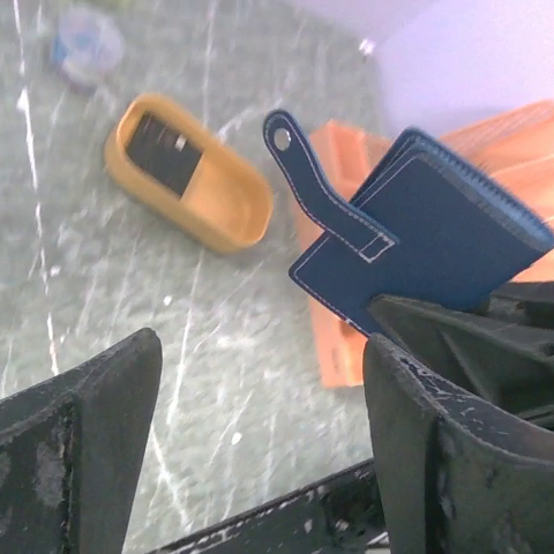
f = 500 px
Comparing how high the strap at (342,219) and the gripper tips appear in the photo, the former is higher.
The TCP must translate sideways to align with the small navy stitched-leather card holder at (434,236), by 73 mm right.
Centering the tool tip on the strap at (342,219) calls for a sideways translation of 32 mm right.
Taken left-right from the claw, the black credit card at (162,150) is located 122 mm left.
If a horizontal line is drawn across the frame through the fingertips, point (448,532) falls below it.
